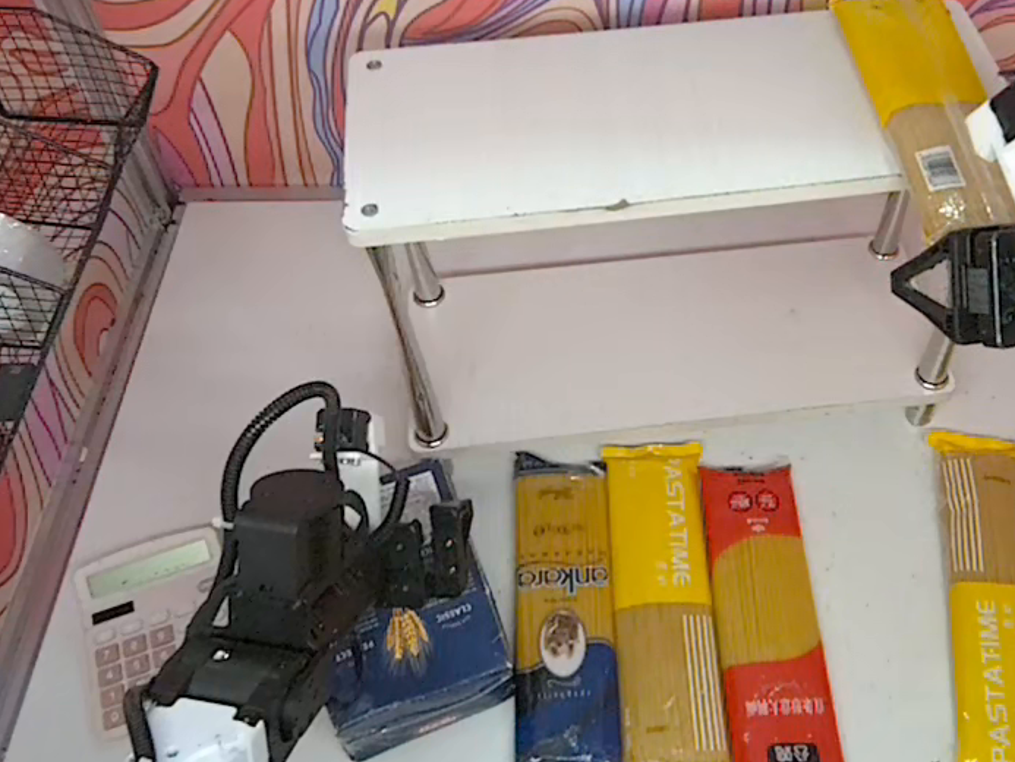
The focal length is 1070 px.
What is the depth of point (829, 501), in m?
0.98
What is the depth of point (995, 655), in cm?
86.9
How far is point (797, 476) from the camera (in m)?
1.00
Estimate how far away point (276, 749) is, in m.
0.60
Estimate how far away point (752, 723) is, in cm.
83.7
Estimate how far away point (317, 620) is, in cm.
67.0
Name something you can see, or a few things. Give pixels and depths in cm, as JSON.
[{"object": "dark blue pasta box", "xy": [425, 663], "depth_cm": 82.0}, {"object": "blue yellow Ankara spaghetti pack", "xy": [564, 668], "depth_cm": 86.0}, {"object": "red spaghetti pack", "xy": [788, 755], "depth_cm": 81.7}, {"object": "yellow Pastatime spaghetti pack", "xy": [671, 712], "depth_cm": 83.6}]
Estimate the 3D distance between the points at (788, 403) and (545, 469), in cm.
23.0
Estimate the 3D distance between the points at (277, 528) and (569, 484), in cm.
37.4
